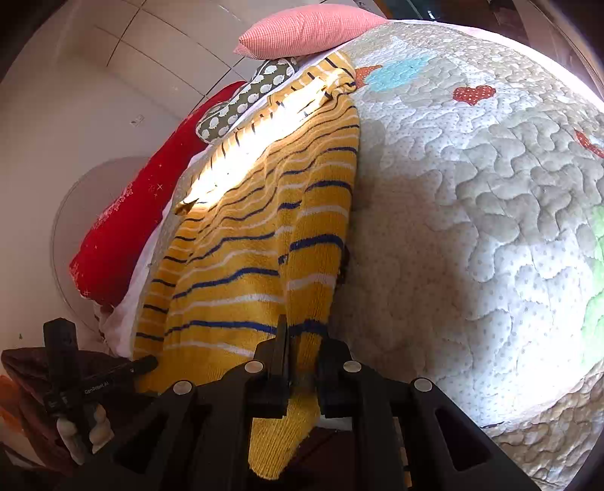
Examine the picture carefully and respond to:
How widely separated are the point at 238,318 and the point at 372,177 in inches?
5.53

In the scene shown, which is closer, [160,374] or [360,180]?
[360,180]

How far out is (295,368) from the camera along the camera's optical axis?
3.57 inches

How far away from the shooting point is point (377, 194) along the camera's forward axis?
5.66 inches

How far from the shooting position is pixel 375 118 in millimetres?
183

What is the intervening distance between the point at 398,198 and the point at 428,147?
4.8 cm

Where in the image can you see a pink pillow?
[305, 30]

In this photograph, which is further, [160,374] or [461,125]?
[160,374]

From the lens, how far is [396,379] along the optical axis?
0.094 metres

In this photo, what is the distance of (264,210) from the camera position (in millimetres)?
216

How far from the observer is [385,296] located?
11.1cm

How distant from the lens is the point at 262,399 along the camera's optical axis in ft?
0.219

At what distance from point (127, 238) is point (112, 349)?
426 millimetres

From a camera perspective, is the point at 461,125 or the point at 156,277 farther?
the point at 156,277

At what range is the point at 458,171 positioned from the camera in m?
0.106

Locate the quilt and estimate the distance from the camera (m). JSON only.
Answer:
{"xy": [471, 226], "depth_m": 0.090}

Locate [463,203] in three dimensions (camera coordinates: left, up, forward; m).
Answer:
(-0.088, 0.030, 0.097)

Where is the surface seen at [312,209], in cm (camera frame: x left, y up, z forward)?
(-0.8, 3.0, 13.4)

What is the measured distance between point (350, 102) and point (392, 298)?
0.696ft
